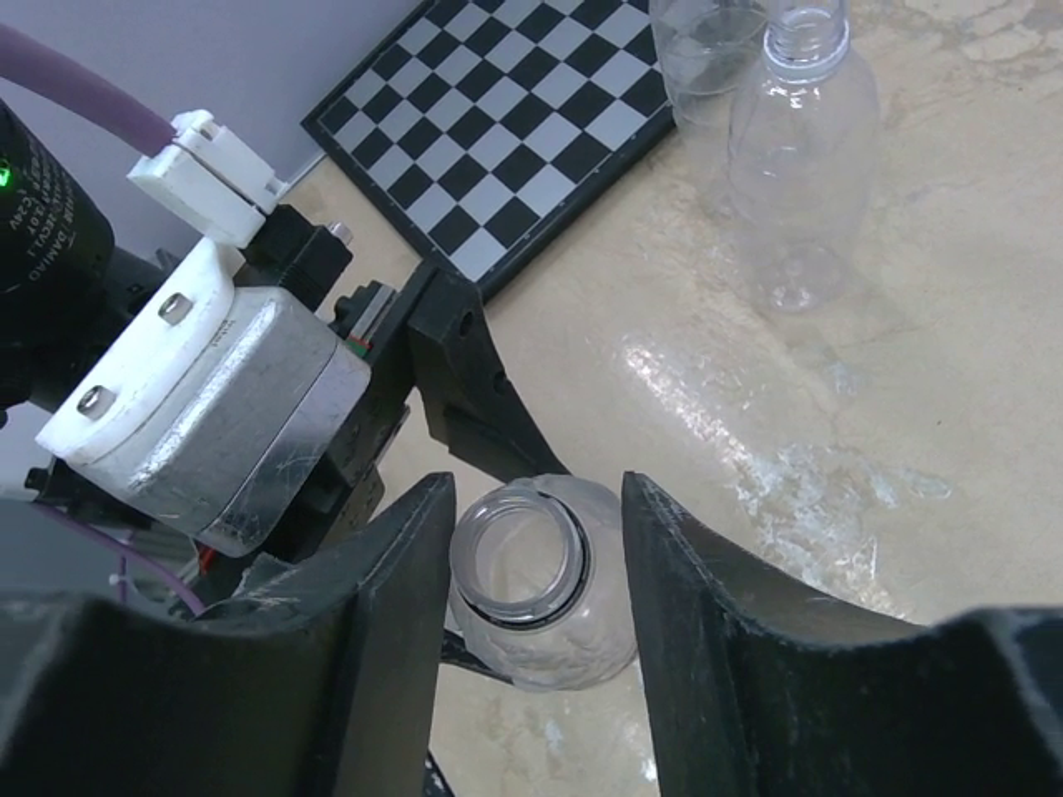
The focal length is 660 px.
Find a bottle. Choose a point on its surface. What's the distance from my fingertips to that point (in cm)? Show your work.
Where the fingertips would meet: pixel (538, 487), depth ≈ 14.9 cm
Bottle: pixel (803, 141), depth ≈ 27.7 cm
Forward = object depth - fingertip depth = 27.7 - 14.9 = 12.8 cm
Right of the fingertips ≈ 11.2 cm
Down from the fingertips ≈ -13.2 cm
Distance = √(forward² + right² + down²) = √(12.8² + 11.2² + (-13.2)²) = 21.5 cm
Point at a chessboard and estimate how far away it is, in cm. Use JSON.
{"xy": [495, 115], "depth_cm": 53.9}
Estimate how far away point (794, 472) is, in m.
0.386
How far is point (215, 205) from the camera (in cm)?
10.8
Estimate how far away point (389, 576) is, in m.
0.087
